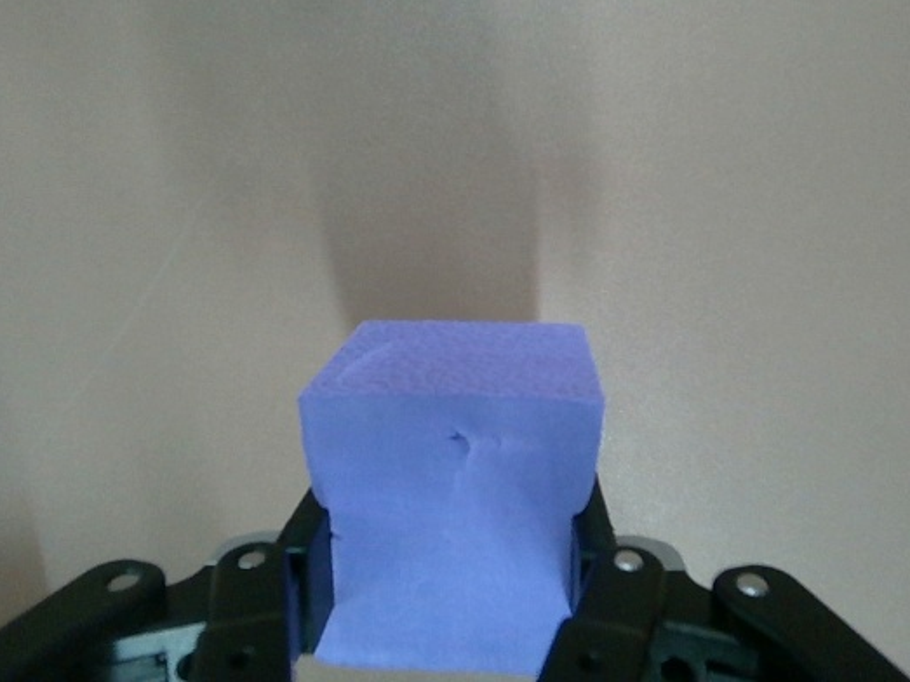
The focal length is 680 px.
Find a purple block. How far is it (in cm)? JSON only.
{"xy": [453, 434], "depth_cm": 12.8}
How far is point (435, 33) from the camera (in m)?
0.222
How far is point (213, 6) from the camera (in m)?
0.220
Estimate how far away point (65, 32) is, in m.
0.222
